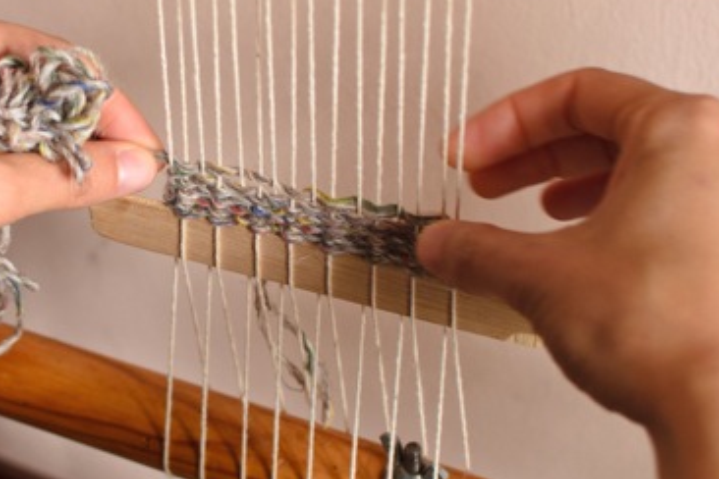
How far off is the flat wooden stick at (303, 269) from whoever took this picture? Looks like 0.772 m.
